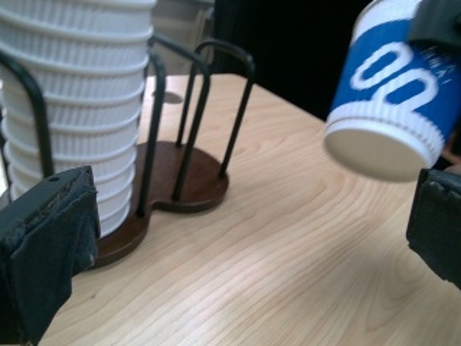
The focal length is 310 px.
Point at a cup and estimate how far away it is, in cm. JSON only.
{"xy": [405, 82], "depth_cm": 15.3}
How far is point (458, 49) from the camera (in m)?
0.148
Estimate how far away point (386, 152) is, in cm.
16.3
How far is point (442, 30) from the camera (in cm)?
14.7
